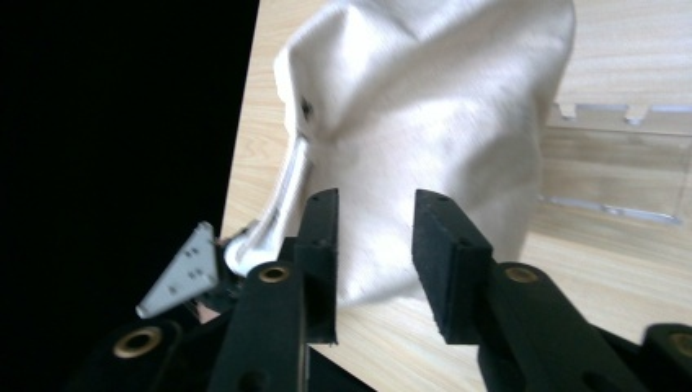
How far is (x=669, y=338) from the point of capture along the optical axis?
0.185 feet

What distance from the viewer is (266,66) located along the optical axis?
57.1 cm

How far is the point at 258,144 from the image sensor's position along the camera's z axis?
576mm

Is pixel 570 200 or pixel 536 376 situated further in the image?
pixel 570 200

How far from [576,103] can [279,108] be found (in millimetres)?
390

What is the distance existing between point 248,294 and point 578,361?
0.05 meters

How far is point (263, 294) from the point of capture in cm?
6.6

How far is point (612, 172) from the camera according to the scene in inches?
10.89

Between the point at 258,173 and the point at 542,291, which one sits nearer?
the point at 542,291

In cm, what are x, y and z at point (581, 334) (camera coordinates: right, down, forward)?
(3.7, 2.2, 5.5)

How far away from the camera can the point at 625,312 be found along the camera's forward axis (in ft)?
0.88

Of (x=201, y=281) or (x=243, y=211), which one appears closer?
(x=201, y=281)

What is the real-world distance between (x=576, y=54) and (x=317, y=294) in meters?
0.33

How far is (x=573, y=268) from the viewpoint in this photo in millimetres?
292

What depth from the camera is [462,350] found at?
0.35m

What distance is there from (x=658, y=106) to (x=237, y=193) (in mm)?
545

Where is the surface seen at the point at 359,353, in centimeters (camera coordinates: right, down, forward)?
(1.7, 19.0, 42.7)

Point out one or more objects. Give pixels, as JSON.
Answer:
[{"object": "cloth", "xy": [425, 105]}]
